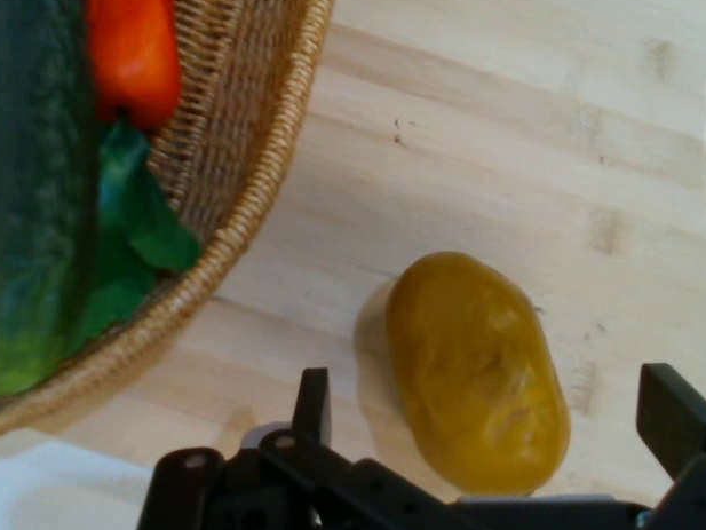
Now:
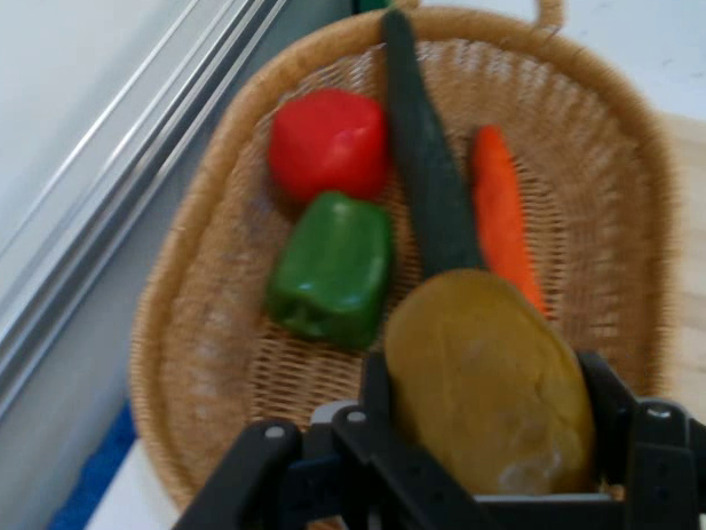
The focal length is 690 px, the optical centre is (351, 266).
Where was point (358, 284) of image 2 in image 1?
out of view
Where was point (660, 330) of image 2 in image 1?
[293, 58]
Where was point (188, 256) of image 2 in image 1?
out of view
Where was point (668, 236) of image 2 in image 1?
out of view
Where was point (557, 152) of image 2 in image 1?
out of view
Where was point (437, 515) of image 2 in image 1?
on the gripper
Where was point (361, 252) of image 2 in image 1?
out of view
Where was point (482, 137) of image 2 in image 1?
out of view
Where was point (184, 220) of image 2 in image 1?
out of view
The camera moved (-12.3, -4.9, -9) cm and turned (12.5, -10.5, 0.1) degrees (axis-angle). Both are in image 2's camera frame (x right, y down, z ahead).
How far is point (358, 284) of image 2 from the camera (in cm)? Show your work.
Match in image 1: out of view, so can't triangulate
Estimated depth ≈ 36.5 cm
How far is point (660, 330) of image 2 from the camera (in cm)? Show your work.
Match in image 1: (293, 58)
Lens distortion: small
Without the rotation = (293, 58) rotated by (-12.5, 10.5, -0.1) degrees = (420, 215)
Shift in x = 420 - 660 = -240 px
Pixels from centre = 420 - 351 = 69 px
Depth = (focal length × move right - pixels from centre × move ahead) / shift = (690 × (-12.3) - 69 × (-9)) / (-240) = (-8487 - (-621)) / (-240) = -7866 / (-240) = 32.8 cm
